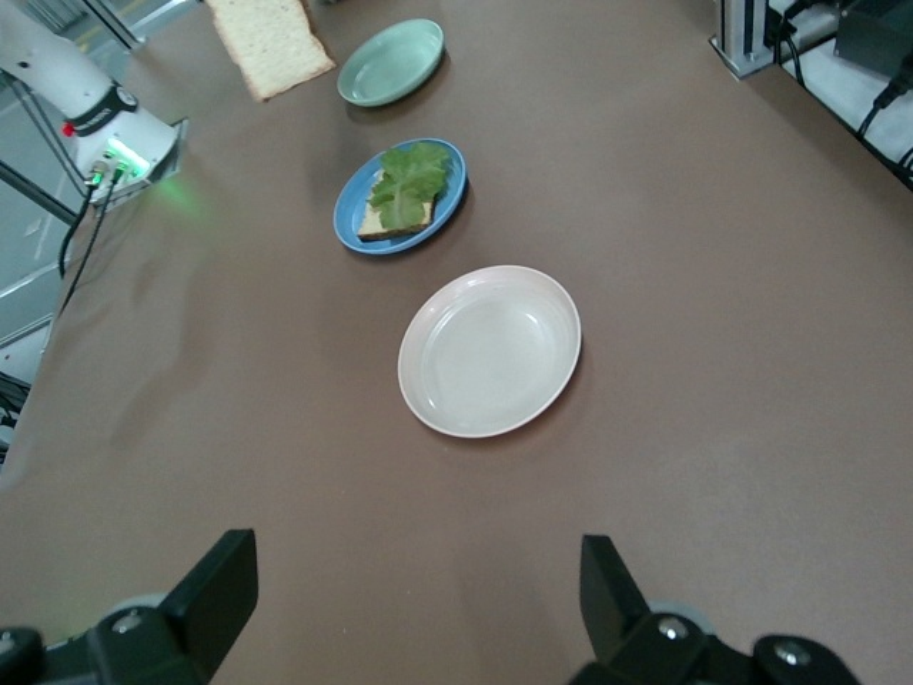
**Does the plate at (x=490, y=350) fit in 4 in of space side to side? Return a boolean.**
false

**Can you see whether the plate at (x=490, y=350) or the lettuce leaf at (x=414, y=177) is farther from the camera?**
lettuce leaf

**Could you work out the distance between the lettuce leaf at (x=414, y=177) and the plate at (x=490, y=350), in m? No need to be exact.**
0.28

